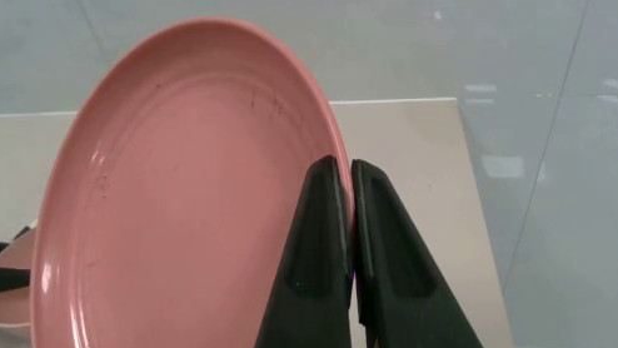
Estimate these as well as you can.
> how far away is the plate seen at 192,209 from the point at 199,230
about 1.0 centimetres
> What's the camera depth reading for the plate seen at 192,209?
about 17.3 centimetres
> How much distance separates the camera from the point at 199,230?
about 16.9 centimetres
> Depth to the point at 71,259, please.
about 19.5 centimetres
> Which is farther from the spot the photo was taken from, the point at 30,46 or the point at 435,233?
the point at 30,46
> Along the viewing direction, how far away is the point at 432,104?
about 71.2 centimetres
